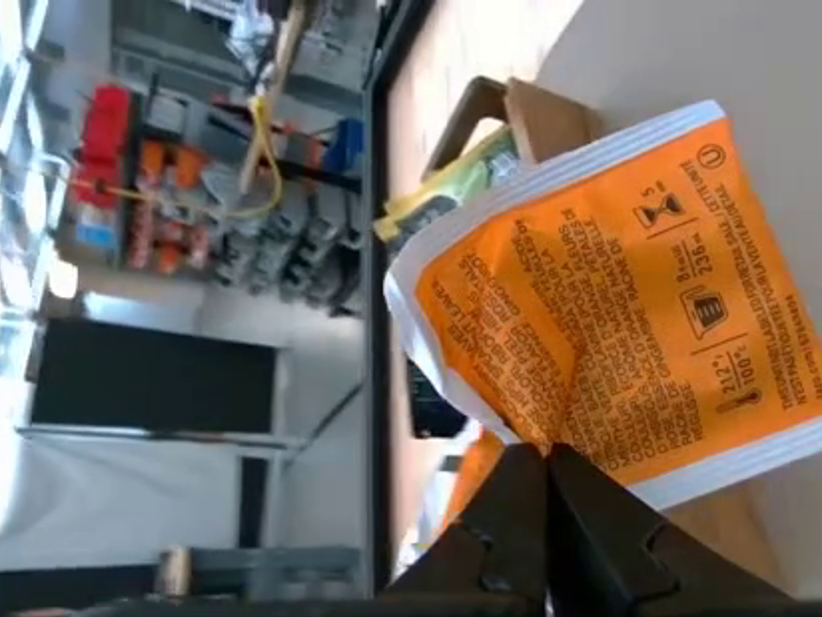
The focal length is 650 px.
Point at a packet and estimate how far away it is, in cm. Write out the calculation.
Location: (595, 300)
Endpoints: (537, 168), (682, 499)
Size in the image = √((682 − 537)² + (499 − 168)²) = 361 px
Physical size ≈ 6.3 cm
Distance from the camera = focal length × physical size ÷ size in the image = 650 × 6.3 ÷ 361 = 11.3 cm
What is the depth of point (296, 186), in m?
2.93
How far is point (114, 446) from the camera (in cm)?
423.6
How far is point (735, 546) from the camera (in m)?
0.19
